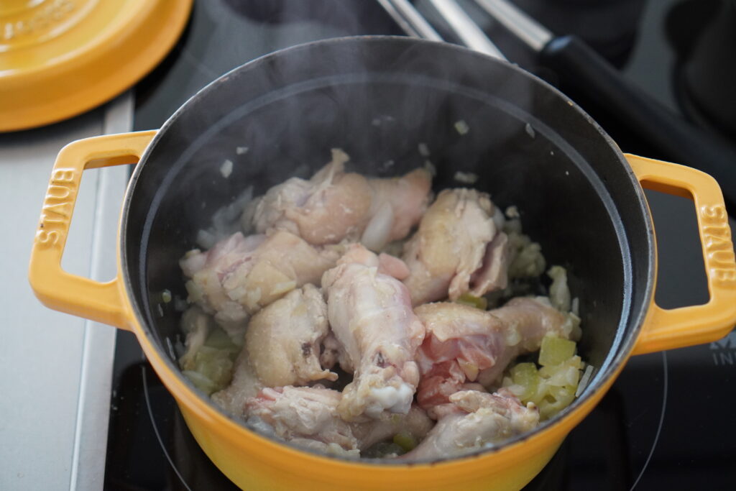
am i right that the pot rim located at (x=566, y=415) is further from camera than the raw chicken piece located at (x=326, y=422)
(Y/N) N
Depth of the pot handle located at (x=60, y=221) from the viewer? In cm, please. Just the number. 40.8
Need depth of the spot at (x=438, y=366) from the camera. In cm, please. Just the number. 46.1
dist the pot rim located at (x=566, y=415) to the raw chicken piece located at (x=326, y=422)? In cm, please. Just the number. 11.0
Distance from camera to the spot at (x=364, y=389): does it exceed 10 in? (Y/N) Y
